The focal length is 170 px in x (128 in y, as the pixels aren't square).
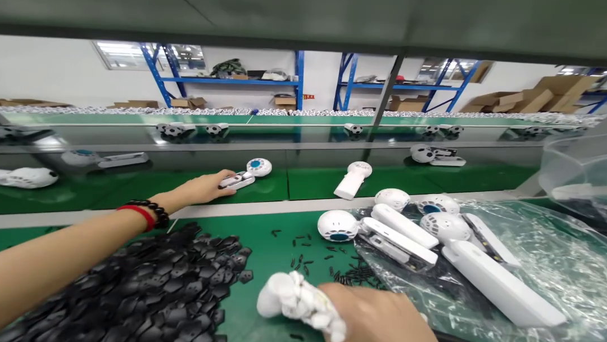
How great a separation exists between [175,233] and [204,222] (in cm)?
4.8

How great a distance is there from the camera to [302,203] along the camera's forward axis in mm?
390

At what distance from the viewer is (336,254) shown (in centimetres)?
27.6

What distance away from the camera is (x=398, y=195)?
337mm

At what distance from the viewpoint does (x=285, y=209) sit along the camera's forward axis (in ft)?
1.23

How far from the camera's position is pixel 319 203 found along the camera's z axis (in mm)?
390

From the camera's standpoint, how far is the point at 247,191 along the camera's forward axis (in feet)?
1.52

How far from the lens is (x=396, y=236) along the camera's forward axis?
0.846ft

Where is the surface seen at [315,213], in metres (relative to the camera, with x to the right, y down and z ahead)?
(0.025, 0.118, 0.364)

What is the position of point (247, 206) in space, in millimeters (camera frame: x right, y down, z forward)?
(-124, 103, 385)

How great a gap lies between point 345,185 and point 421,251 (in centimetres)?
21.0

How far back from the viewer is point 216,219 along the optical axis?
344mm

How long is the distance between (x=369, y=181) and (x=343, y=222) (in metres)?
0.29

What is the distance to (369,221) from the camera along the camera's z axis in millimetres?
282

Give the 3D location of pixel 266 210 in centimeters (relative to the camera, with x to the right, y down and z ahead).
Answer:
(-8.0, 11.2, 37.3)
